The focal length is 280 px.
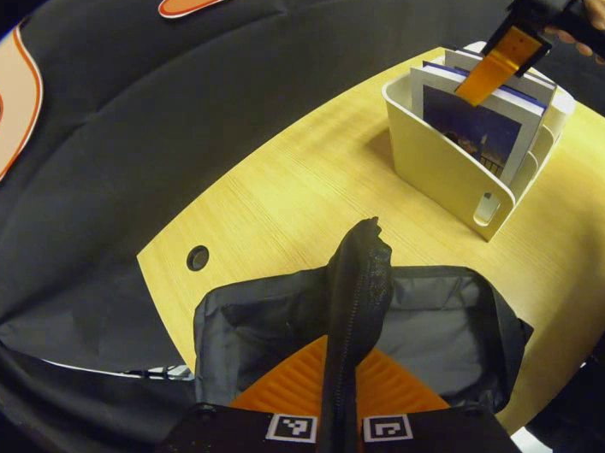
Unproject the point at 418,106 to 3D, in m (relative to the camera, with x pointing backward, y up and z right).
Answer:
(-0.317, 0.189, 0.154)

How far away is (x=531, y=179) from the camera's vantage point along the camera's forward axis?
0.299 m

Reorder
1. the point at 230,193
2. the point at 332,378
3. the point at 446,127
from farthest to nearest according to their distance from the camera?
the point at 230,193 > the point at 446,127 > the point at 332,378

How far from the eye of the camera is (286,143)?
0.626 m

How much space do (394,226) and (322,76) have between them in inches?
17.26

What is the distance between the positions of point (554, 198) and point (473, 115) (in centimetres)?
32.9

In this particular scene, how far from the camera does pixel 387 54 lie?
0.611m

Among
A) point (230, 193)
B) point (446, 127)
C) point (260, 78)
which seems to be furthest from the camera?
point (230, 193)

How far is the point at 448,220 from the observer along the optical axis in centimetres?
42.4

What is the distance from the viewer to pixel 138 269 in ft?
2.153

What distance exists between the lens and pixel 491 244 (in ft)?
1.246

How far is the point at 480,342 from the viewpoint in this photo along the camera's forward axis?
0.305 metres

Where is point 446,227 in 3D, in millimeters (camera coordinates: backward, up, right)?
(-419, -1, 243)

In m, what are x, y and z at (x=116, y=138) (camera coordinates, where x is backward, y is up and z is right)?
(-0.375, 0.173, -0.328)

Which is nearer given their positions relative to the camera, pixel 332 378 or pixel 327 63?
pixel 332 378

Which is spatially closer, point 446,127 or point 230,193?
point 446,127

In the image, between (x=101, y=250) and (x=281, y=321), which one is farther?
(x=101, y=250)

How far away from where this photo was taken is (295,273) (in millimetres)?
424

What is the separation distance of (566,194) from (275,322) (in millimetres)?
624

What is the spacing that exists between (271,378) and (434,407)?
0.064 meters

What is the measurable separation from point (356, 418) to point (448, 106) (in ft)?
1.176

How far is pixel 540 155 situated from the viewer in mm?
324

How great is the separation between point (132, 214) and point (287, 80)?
466mm
